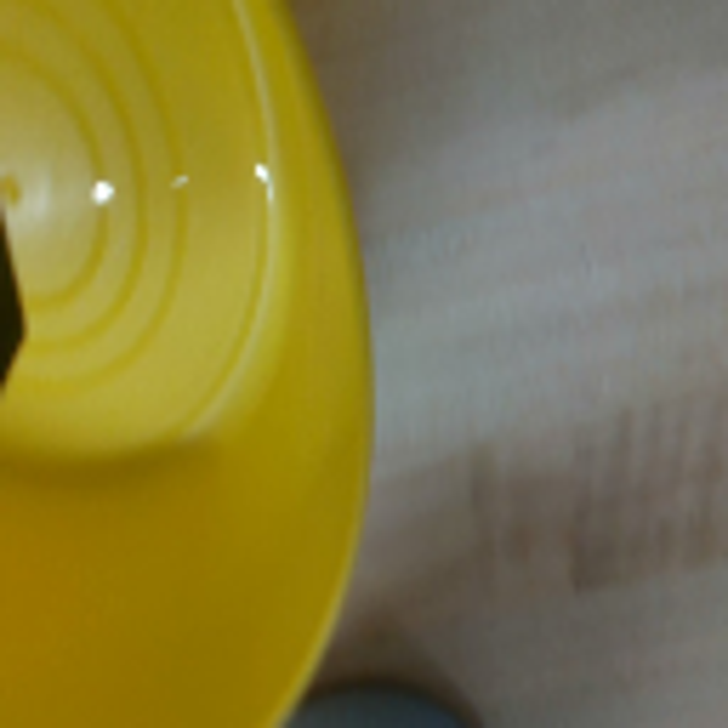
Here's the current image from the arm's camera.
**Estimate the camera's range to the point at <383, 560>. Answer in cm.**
15.8 centimeters

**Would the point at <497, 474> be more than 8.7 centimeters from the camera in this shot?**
Yes

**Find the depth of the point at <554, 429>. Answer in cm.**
14.7 centimeters

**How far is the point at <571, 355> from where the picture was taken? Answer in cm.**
14.1 centimeters

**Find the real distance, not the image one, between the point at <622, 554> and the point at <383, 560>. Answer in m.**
0.053 meters

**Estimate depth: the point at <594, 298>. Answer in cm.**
13.7 centimeters

